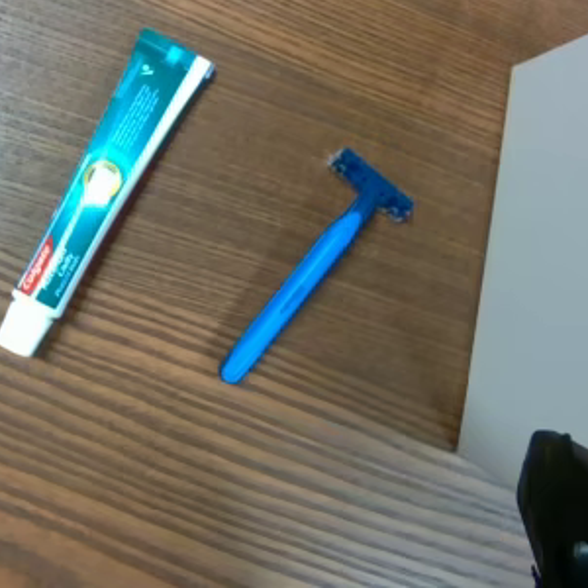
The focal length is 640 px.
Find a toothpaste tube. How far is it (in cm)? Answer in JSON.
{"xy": [167, 71], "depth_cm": 26.5}
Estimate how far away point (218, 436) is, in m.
0.28
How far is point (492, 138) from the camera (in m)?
0.29
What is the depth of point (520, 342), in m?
0.25
